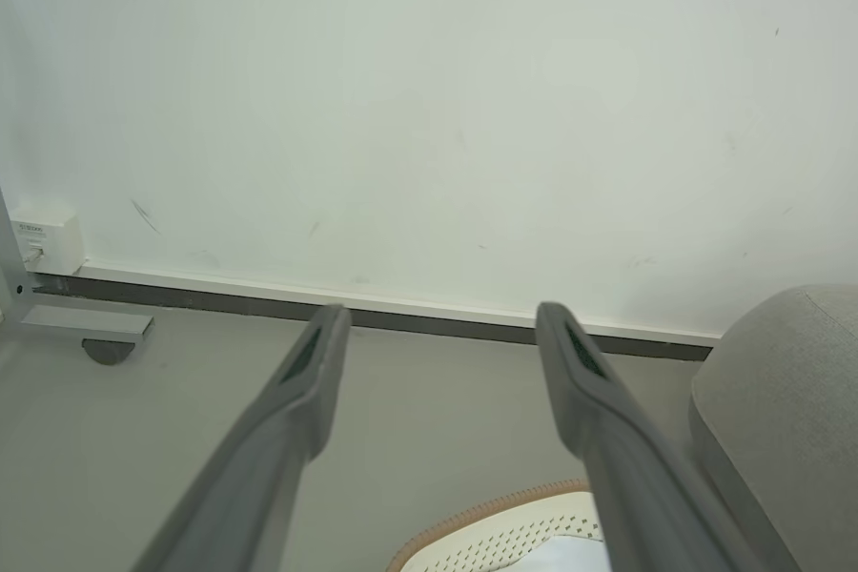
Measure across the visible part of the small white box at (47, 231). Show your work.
Physical span ~ 10.4 cm
Endpoints: (44, 207), (53, 274)
Apparent span = sqrt((53 - 44)**2 + (274 - 207)**2) = 68 px
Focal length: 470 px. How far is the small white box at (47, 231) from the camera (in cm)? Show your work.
Distance from the camera = focal length * physical span / apparent span = 470 * 10.4 / 68 = 71.9 cm
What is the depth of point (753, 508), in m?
0.570
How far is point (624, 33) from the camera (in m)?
0.621
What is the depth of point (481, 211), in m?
0.751
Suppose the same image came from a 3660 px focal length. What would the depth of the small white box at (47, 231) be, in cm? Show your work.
Distance from the camera = focal length * physical span / apparent span = 3660 * 10.4 / 68 = 559.8 cm
